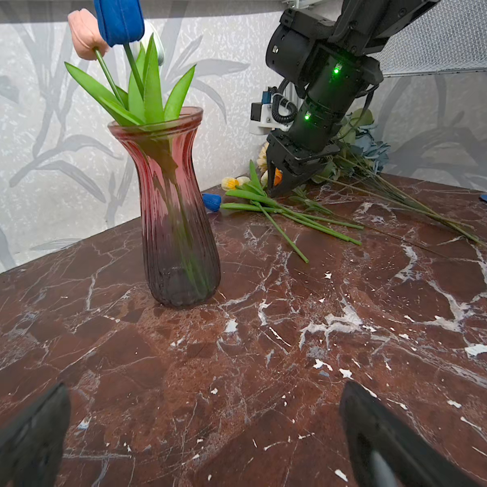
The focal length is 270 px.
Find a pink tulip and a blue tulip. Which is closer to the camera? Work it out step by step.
Pink tulip: at (85, 33), depth ~ 26.2 cm
Blue tulip: at (120, 17), depth ~ 19.3 cm
Compare the depths: 19.3 < 26.2
Closer to the camera: blue tulip
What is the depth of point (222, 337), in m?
0.32
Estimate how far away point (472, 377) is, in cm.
24.7
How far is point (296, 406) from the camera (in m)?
0.25
